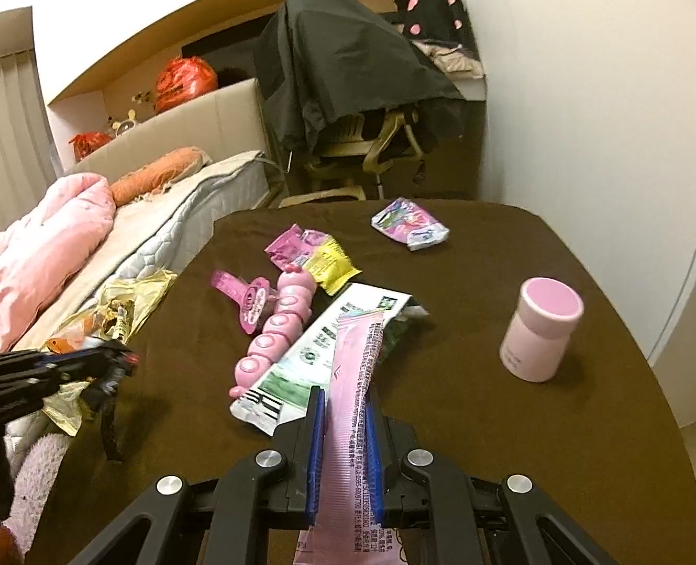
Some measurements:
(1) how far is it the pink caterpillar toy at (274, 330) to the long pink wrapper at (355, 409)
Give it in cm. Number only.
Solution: 16.3
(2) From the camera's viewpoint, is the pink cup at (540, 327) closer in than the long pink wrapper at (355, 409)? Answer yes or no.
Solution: no
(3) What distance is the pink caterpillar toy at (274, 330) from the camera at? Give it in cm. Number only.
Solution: 25.4
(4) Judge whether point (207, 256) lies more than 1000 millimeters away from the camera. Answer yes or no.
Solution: no
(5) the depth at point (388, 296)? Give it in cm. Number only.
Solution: 26.5
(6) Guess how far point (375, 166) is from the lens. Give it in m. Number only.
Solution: 1.099
